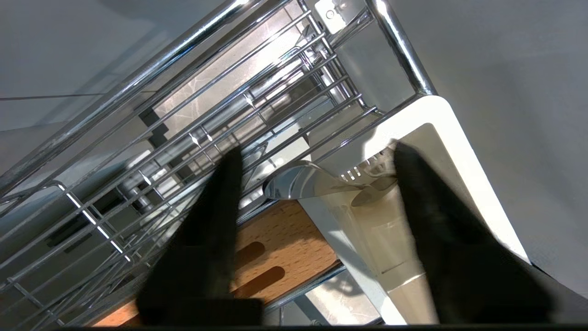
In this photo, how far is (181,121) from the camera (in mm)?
719

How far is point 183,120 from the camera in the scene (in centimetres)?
71.9
